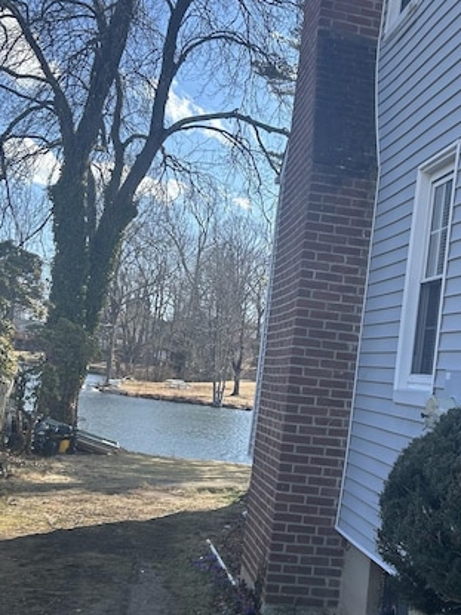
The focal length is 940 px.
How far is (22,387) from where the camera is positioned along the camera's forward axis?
17.9 metres

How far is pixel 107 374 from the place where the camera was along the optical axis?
42.4 metres

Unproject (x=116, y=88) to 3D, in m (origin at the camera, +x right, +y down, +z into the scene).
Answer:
(-2.59, -5.01, 21.83)

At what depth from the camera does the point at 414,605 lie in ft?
11.9

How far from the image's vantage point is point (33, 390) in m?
18.4

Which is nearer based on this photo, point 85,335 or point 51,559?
point 51,559

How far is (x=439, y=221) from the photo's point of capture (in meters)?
6.41

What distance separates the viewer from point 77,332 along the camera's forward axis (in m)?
19.5

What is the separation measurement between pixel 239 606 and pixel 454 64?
179 inches

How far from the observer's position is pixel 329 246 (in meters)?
7.82

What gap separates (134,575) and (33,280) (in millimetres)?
4769

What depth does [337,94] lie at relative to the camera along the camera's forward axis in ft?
26.8

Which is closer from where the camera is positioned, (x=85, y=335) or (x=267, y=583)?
(x=267, y=583)

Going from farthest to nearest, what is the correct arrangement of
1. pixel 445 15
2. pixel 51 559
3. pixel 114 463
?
pixel 114 463 → pixel 51 559 → pixel 445 15

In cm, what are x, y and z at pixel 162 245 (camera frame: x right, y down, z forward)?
(-176, -162, 2477)

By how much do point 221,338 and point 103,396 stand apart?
37.4 ft

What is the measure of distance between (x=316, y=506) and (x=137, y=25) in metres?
15.4

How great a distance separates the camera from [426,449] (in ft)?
12.5

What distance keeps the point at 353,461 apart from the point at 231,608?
5.34ft

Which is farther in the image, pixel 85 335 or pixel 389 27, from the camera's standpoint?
pixel 85 335

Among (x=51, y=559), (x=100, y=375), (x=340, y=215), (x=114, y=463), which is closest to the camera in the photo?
(x=340, y=215)

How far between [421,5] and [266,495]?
417 centimetres

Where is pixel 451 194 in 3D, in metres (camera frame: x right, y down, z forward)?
(1.44, -0.73, 6.07)
